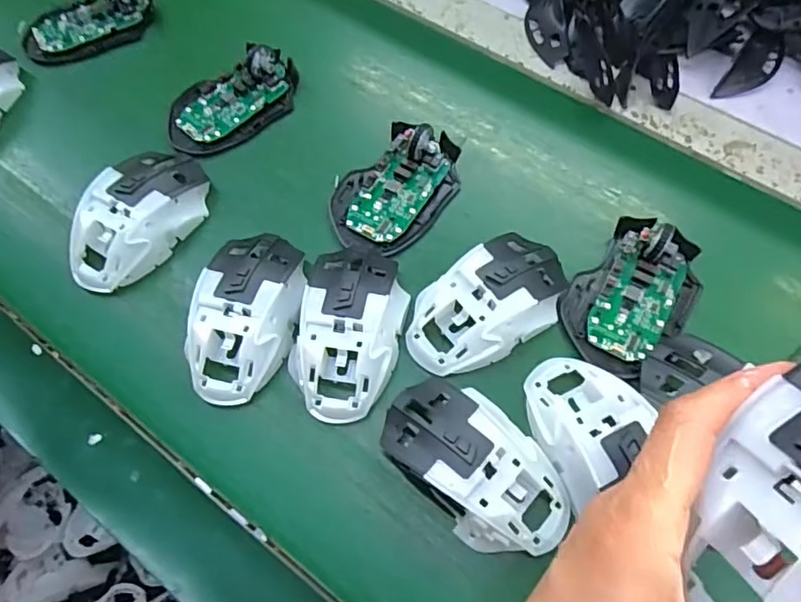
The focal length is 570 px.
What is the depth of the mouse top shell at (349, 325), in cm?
36.4
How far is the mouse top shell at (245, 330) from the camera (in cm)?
37.3
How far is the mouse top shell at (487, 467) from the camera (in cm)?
32.6
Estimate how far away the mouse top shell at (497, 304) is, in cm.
36.7
